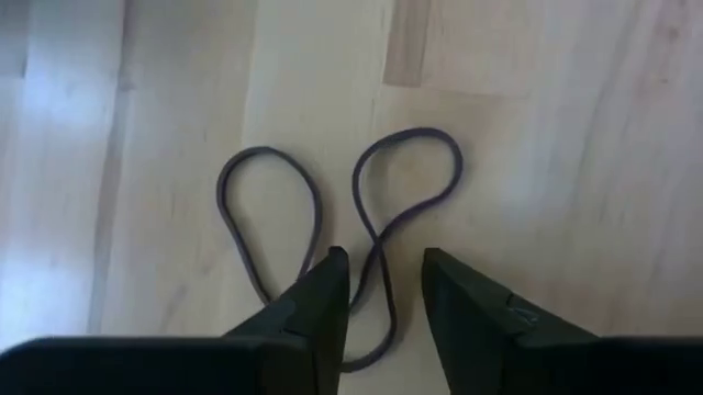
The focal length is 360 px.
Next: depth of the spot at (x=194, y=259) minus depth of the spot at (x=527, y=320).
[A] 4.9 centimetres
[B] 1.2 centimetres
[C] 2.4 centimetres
A
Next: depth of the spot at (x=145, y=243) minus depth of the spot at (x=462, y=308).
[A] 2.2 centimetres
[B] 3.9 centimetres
B
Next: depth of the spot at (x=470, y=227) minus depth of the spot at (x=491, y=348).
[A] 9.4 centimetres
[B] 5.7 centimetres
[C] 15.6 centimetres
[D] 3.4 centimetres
D
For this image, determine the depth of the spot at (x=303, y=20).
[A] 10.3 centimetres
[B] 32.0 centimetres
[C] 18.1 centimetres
A
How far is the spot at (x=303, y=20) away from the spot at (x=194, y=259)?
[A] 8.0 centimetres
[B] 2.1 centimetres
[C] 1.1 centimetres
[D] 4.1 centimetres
A
